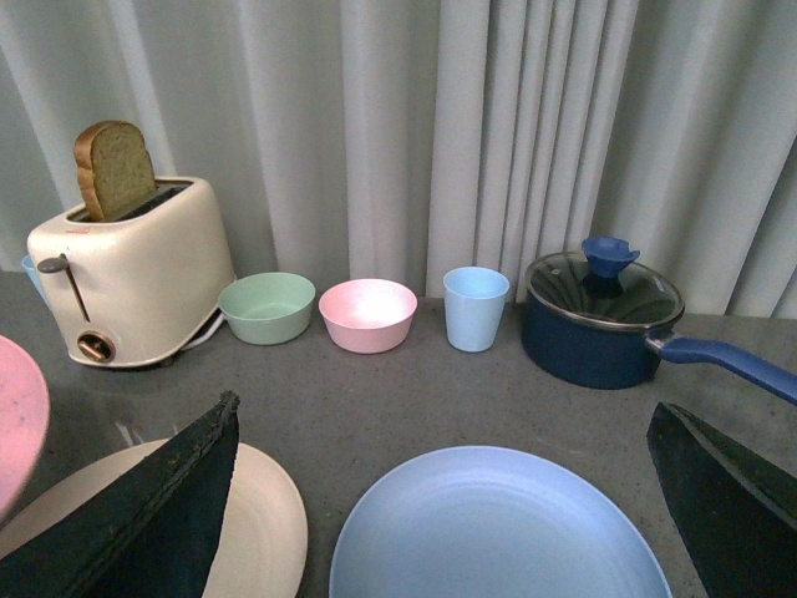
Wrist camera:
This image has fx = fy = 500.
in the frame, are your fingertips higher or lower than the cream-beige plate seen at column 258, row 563 higher
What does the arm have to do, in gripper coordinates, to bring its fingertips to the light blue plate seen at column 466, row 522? 4.4 cm right, 27.0 cm down and 17.3 cm forward
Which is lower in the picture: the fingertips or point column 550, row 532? point column 550, row 532
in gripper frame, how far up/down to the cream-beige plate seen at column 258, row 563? 26.2 cm down
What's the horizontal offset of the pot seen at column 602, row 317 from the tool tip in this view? 19.3 cm right
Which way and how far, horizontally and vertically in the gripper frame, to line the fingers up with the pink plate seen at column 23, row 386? 28.1 cm left and 15.9 cm down
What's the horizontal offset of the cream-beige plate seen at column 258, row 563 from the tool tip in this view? 10.8 cm left
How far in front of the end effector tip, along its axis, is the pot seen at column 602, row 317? 34.5 cm
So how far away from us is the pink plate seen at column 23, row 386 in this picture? 35.5 cm
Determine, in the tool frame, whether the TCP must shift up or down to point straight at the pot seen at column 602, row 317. down
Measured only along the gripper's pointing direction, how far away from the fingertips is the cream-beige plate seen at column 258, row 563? 13.3 cm
